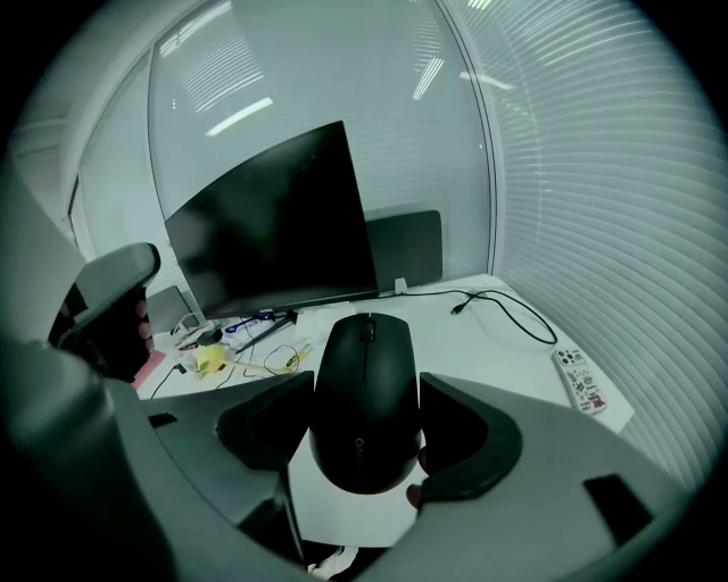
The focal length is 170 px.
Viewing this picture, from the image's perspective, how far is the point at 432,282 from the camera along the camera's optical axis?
0.552 m

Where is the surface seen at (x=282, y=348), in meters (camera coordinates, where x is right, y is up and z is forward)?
(-0.232, -0.165, 0.439)

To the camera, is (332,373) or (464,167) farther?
(464,167)

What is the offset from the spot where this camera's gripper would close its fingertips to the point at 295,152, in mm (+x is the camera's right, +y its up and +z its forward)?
(-127, 315, 156)

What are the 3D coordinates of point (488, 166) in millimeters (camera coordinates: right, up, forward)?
(388, 389, 401)

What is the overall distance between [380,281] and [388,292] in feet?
0.172

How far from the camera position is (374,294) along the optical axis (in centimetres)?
38.3

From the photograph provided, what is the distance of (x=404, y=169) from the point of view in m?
0.428

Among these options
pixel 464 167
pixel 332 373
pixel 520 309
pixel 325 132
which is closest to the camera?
pixel 332 373

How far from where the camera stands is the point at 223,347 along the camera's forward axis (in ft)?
1.446

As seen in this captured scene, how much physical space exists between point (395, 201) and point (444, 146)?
0.228 meters

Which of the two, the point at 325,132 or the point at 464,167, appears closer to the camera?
the point at 325,132

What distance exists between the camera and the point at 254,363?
16.04 inches

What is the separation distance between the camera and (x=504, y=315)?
37.1cm

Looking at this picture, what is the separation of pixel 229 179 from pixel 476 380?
659 mm

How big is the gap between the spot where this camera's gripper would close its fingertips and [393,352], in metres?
0.028

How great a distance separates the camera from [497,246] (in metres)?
0.503

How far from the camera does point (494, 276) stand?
532 mm

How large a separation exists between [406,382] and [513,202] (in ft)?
2.005

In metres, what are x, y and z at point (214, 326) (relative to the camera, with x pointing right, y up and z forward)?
(-0.605, -0.149, 0.547)

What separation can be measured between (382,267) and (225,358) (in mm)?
578

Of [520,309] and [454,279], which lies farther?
[454,279]

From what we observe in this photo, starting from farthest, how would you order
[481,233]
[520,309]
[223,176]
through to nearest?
1. [481,233]
2. [520,309]
3. [223,176]

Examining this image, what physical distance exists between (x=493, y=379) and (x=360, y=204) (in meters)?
0.411

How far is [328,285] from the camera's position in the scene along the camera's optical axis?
1.249 ft

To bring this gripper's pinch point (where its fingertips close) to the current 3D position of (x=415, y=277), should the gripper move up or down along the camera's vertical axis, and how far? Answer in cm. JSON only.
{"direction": "up", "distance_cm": 9.1}

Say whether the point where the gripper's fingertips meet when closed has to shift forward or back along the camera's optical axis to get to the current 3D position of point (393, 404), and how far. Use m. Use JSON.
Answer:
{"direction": "back", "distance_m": 0.018}
